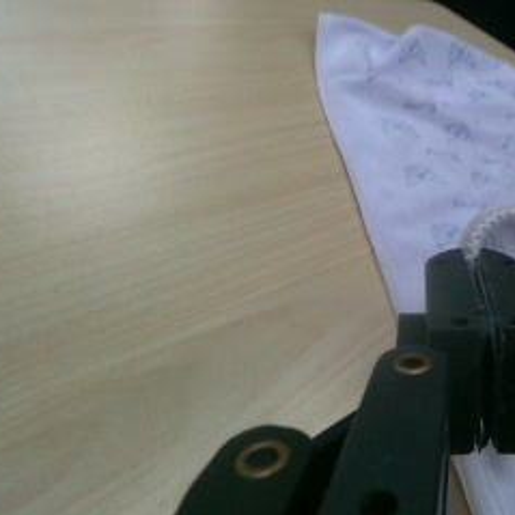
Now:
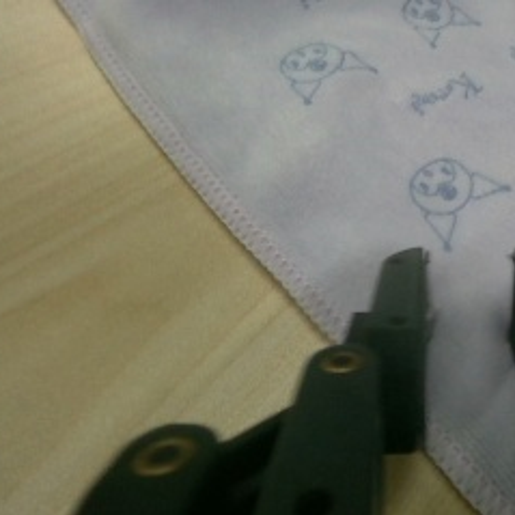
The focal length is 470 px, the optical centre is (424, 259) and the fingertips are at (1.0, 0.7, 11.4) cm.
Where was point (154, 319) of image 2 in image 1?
[314, 331]
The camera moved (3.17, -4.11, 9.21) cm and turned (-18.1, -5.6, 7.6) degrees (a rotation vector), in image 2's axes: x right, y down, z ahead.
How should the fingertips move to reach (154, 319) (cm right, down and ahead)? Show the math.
Same point in image 1: (314, 331)
Lens distortion: small
Corrected for the turn = (314, 331) rotated by (18.1, 5.6, -7.6) degrees = (362, 192)
Parallax in x = 362 − 154 = 208 px
Pixels from centre = 362 − 424 = -62 px
Depth = (focal length × move right − pixels from centre × move ahead) ÷ parallax = (470 × 3.17 − (-62) × 9.21) ÷ 208 = (1489.9 − (-571.02)) ÷ 208 = 2060.92 ÷ 208 = 9.9 cm
Right of the camera = (x − centre x) × depth ÷ focal length = (154 − 424) × 9.9 ÷ 470 = -5.7 cm
Down from the camera = (y − centre y) × depth ÷ focal length = (319 − 259) × 9.9 ÷ 470 = 1.3 cm
From the fingertips = (right, down, depth) − fingertips = (-5.7, 1.3, 9.9) − (1.0, 0.7, 11.4) = (-6.7, 0.6, -1.5) cm
Would closing now pinch that exact spot? no
